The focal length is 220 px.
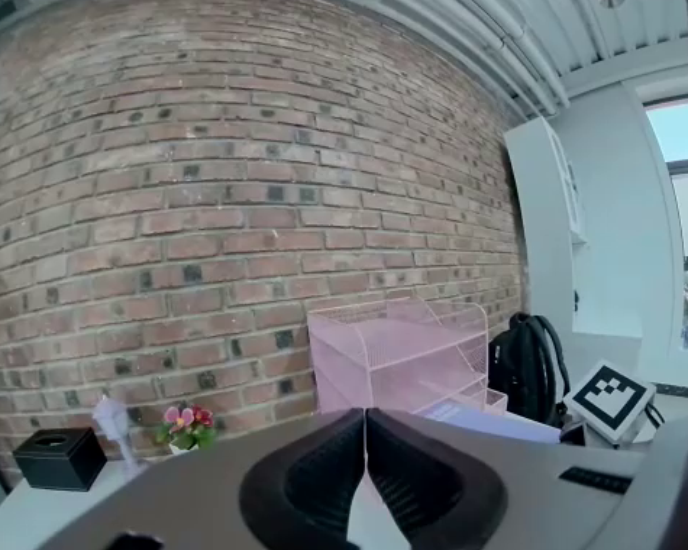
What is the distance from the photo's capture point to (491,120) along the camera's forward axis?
1.081 metres

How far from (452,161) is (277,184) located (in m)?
0.741

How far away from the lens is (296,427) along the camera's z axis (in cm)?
8.0

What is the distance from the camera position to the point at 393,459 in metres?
0.070

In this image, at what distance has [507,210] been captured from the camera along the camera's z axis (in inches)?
40.12

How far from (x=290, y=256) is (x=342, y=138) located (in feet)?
1.290

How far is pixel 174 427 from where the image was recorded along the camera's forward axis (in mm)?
285

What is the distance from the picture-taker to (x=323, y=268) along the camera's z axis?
551 mm

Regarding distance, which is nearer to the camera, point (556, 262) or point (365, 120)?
point (365, 120)

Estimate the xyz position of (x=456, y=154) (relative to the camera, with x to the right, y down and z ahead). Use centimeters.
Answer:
(48.7, -55.1, 84.8)

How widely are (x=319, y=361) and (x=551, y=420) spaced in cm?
75.8

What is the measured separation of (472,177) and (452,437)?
1.119m

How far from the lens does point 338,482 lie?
0.069 m

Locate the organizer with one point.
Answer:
[400,356]

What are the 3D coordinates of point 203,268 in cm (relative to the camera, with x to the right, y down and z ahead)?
(-30.3, -1.9, 43.6)

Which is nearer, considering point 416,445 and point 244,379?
point 416,445

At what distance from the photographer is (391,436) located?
0.073 metres

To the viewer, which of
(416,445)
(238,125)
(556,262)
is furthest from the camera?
(556,262)
